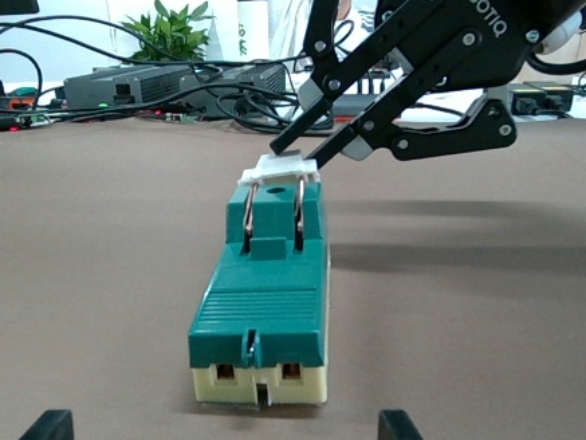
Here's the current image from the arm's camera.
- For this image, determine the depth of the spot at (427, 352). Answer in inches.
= 7.9
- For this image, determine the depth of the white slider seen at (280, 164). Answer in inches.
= 10.4
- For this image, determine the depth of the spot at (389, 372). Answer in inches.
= 7.4
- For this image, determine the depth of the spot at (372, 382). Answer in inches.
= 7.2
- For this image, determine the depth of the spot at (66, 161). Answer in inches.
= 20.0
